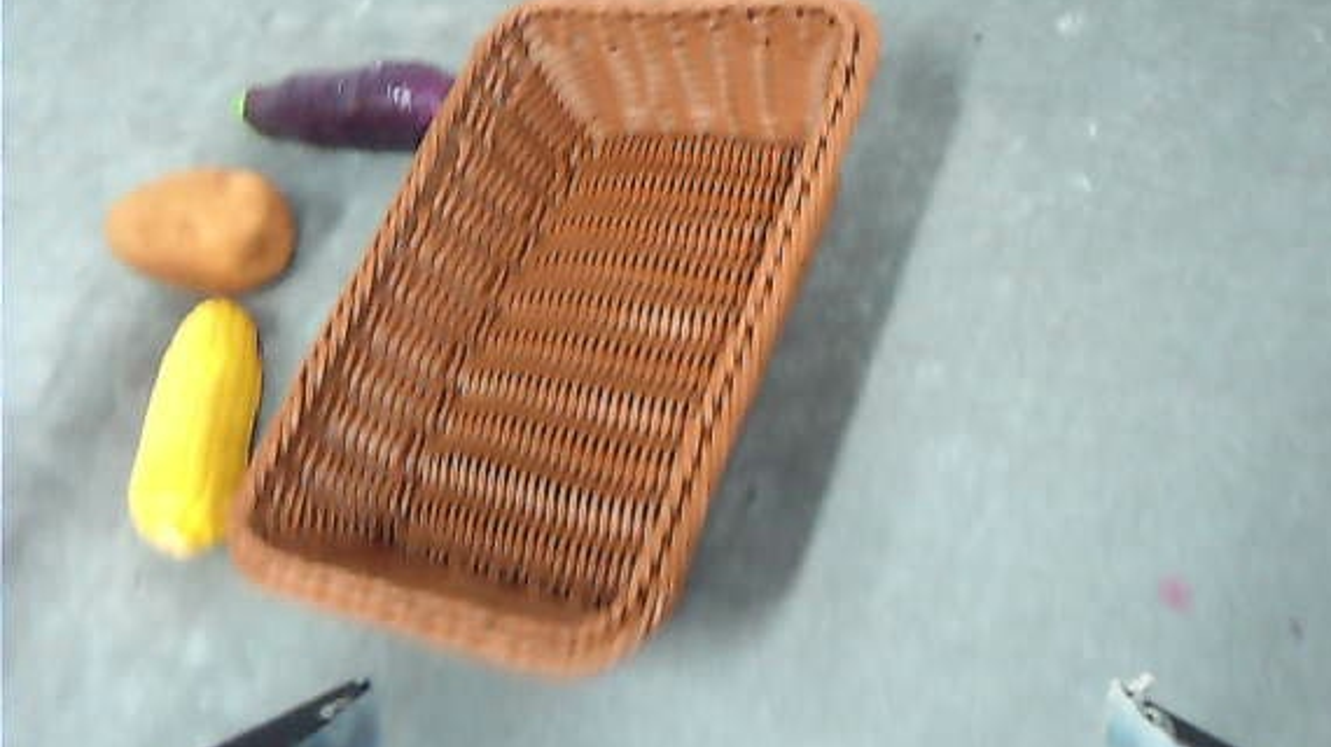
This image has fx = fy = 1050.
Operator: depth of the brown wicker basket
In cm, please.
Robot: 45.1
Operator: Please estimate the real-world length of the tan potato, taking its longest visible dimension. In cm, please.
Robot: 9.4
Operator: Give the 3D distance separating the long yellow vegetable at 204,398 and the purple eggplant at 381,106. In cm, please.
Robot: 17.3
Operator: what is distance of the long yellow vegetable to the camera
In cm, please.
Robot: 47.9
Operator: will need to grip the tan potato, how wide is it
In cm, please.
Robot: 6.0
